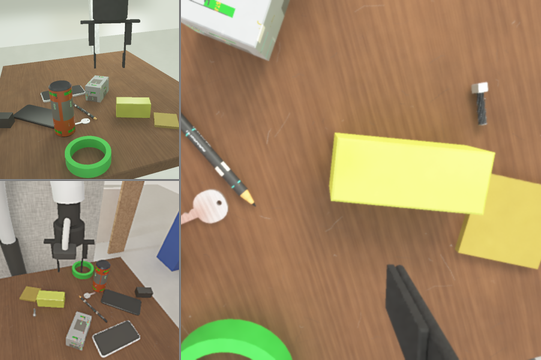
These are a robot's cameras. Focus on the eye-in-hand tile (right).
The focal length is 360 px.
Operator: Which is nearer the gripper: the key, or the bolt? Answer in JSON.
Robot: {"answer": "key"}
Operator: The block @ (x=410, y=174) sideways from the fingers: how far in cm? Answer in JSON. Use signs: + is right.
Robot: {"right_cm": 6.7}
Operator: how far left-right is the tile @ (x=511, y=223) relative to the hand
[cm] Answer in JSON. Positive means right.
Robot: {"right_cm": 15.1}
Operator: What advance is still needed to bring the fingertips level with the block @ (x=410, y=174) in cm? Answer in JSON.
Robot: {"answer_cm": 10.3}
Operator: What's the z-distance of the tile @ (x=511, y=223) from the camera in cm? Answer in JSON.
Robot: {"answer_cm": 25.5}
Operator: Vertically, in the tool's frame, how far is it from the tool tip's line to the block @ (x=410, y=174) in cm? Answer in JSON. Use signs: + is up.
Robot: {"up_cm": 1.8}
